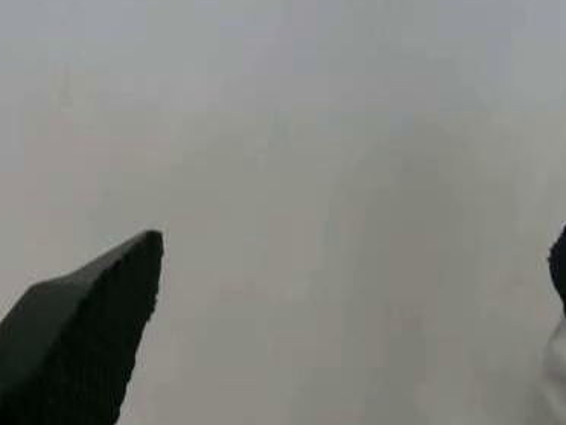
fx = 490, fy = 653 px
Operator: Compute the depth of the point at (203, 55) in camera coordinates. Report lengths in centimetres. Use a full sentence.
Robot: The scene depth at the point at (203, 55) is 48.8 cm.
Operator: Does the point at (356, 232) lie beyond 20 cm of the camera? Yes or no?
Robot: Yes.
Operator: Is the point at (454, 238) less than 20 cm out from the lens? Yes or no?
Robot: No.
